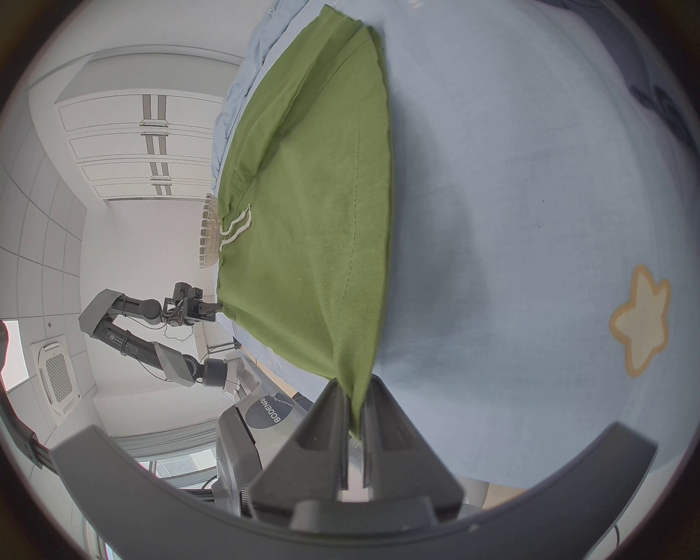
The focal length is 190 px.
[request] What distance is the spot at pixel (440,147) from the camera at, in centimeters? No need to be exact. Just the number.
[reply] 7
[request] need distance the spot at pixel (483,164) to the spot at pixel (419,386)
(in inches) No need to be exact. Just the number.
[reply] 4
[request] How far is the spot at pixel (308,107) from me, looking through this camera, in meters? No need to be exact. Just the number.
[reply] 0.15
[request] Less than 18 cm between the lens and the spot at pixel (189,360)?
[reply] No
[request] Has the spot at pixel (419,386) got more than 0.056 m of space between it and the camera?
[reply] Yes
